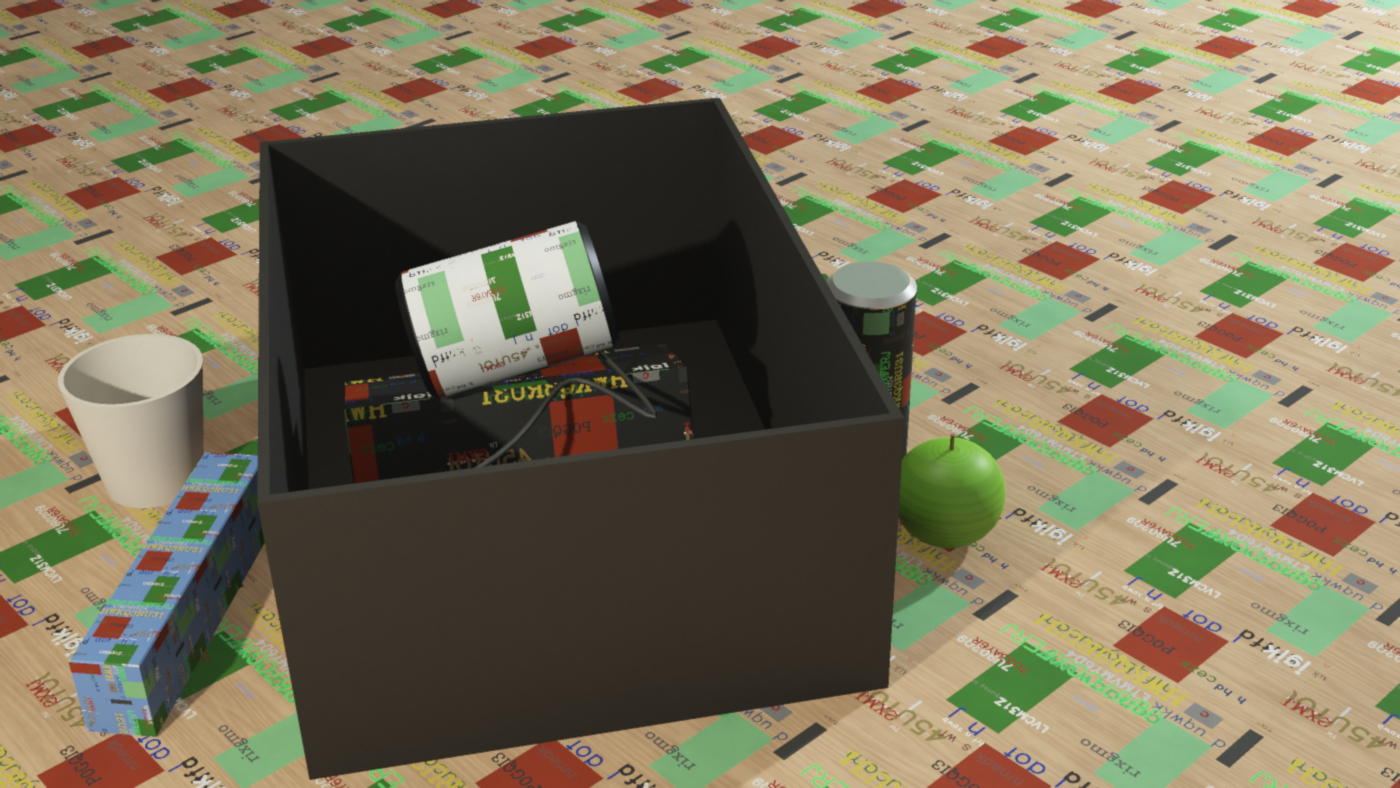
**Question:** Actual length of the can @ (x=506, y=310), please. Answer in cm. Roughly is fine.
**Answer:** 11

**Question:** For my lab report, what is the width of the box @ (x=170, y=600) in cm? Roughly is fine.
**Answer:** 6

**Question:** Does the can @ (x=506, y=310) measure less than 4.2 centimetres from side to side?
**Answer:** No.

